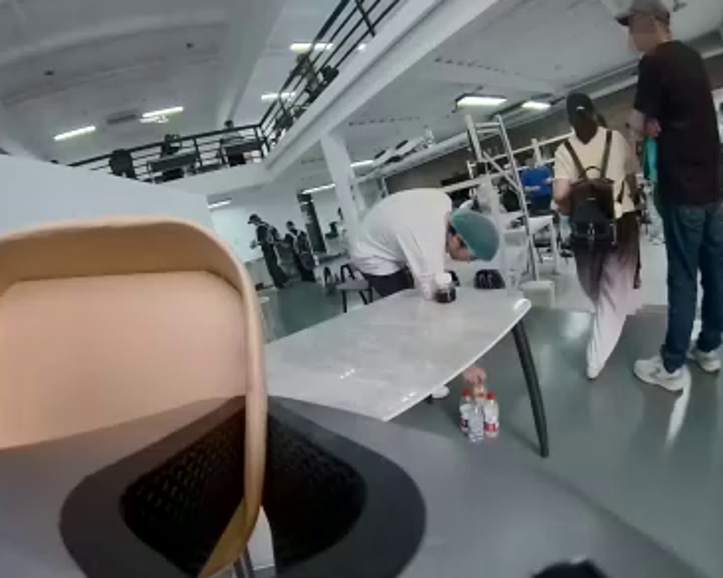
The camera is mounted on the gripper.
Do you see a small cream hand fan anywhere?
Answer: no
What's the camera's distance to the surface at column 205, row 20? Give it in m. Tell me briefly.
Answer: 3.56 m.
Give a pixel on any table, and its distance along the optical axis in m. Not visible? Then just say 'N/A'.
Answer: column 413, row 327, 1.04 m
